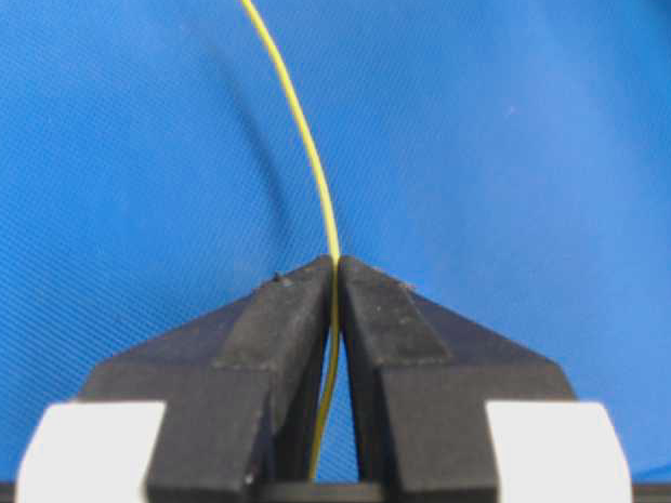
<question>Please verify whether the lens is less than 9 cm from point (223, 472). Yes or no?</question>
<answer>Yes.</answer>
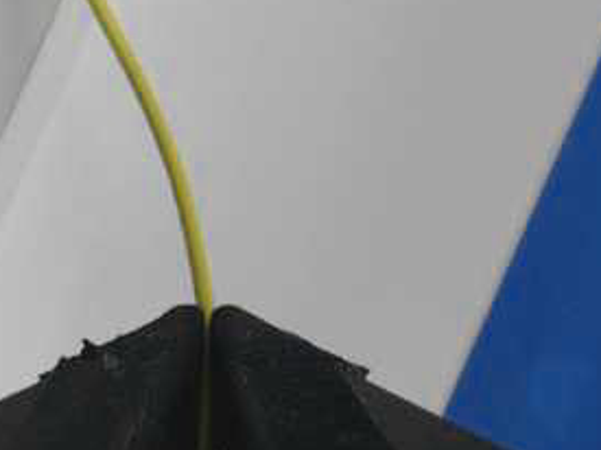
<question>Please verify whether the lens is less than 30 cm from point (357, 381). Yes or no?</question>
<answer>Yes.</answer>
